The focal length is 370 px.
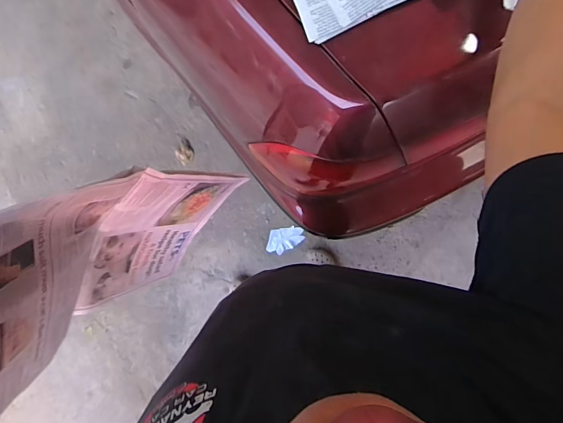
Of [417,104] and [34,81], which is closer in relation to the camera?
[417,104]

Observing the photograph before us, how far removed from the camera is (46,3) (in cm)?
162.8

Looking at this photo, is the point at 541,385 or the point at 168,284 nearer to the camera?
the point at 541,385

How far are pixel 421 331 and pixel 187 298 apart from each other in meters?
1.289

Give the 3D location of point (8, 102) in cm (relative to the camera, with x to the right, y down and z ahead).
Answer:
(-114.8, -45.8, 156.8)

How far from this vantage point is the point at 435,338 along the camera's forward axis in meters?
0.251

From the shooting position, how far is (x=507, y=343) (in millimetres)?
224

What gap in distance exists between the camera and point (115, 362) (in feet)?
4.609

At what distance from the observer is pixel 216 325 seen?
1.318 ft

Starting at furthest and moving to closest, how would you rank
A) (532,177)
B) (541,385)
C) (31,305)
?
1. (31,305)
2. (532,177)
3. (541,385)

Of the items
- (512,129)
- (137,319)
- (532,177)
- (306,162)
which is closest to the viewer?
(532,177)

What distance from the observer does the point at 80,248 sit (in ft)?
1.745

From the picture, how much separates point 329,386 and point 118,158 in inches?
61.25

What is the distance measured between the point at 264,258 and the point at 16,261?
1.055 meters

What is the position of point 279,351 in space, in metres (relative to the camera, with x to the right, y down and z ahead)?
(-0.001, 0.110, 0.292)

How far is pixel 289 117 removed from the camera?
0.651m

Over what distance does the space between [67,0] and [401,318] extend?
6.497 ft

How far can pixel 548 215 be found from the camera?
24.7cm

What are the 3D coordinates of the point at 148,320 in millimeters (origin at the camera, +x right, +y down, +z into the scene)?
(-510, 417, 1429)

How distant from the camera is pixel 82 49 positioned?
1549 millimetres

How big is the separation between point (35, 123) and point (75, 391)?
3.633 feet

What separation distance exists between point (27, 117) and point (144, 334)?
103.7cm

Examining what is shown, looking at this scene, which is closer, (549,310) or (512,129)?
(549,310)
